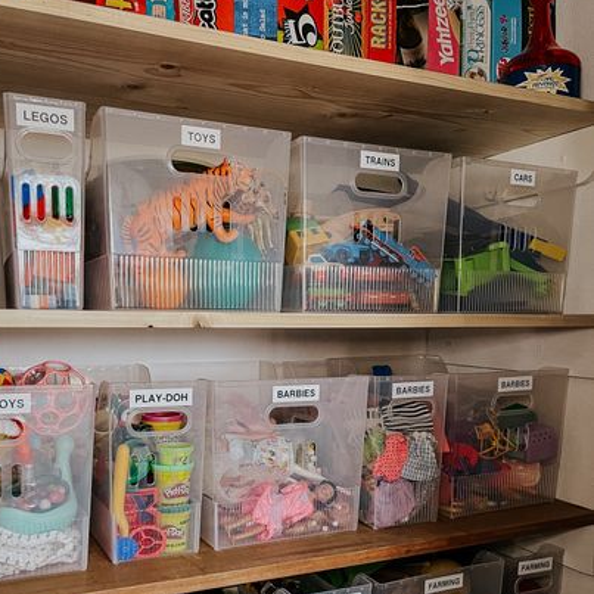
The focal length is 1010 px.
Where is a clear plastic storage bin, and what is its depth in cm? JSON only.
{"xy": [44, 201], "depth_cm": 115.9}
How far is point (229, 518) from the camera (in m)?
1.315
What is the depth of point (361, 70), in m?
1.229
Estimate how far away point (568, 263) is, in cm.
150.9
